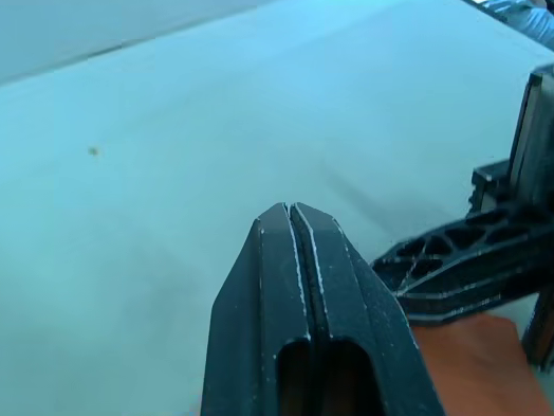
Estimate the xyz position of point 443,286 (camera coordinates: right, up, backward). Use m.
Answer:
(0.055, -0.026, -0.142)

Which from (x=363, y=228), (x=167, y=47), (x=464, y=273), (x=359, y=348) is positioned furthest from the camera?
(x=167, y=47)

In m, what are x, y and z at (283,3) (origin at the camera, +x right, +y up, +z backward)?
(0.007, 0.201, -0.401)

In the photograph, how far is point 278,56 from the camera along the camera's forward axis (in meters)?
0.322

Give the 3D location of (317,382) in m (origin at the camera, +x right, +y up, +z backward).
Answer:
(0.006, -0.026, -0.063)

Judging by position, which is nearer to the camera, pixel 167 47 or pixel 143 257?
pixel 143 257

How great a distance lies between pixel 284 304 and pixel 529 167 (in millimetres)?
133

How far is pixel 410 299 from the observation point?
13.9 cm

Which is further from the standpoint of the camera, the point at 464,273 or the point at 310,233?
the point at 464,273

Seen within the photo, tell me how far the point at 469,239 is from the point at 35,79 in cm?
23.5

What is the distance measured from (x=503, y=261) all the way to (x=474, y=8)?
0.595m

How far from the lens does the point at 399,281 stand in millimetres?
145

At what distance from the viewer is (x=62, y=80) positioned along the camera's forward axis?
9.13 inches

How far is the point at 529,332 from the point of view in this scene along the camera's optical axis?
0.589 ft

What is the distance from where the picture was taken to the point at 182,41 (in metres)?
0.297

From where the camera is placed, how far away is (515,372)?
0.177m

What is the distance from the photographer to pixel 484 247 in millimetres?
143

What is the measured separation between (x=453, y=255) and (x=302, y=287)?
96 mm

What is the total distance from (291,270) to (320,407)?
0.021 metres

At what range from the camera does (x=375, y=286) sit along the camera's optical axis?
69 millimetres

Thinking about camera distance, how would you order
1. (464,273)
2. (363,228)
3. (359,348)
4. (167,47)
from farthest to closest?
(167,47) → (363,228) → (464,273) → (359,348)
